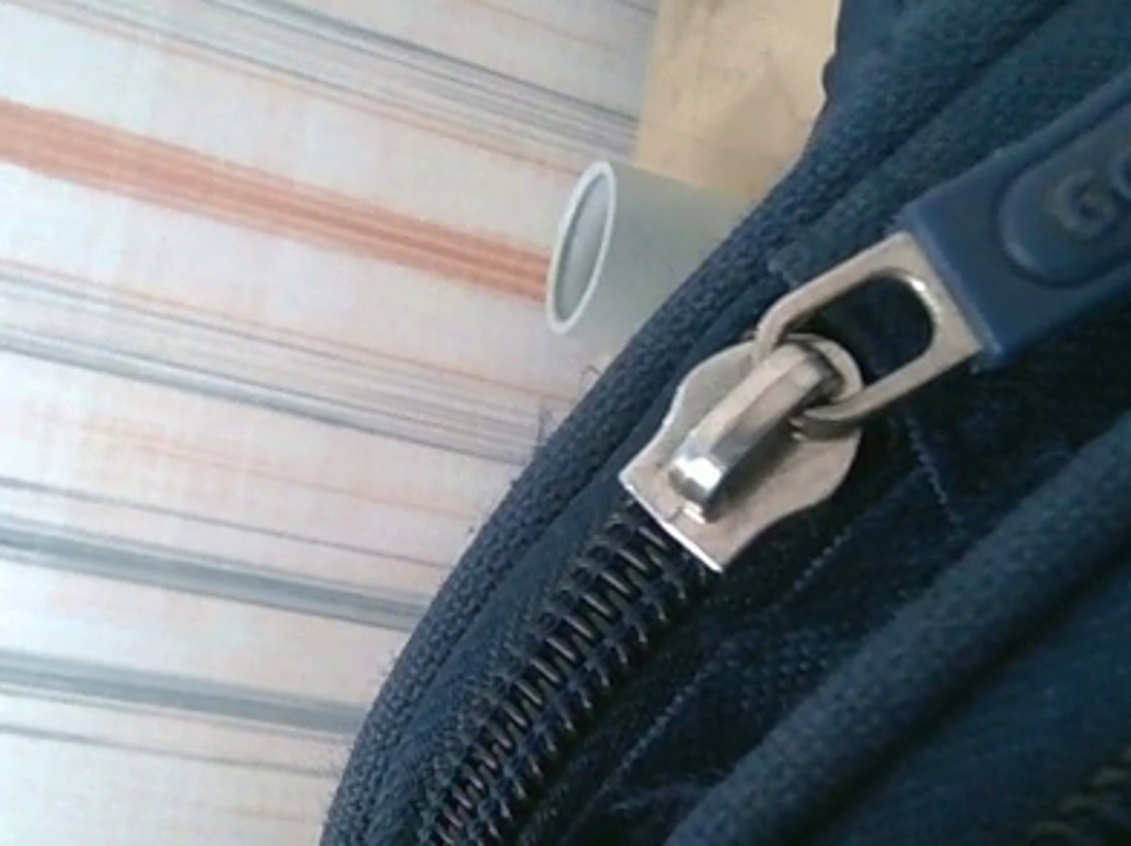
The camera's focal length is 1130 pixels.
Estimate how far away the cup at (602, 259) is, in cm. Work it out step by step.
Real size ≈ 8.1 cm
Edges: (548, 319), (675, 181)
Size in pixels = √((675 - 548)² + (319 - 181)²) = 188 px
Depth = focal length · real size / size in pixels = 1130 · 8.1 / 188 = 48.7 cm
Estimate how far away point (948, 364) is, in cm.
6.3
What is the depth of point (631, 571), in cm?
7.1
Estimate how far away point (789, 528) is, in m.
0.068
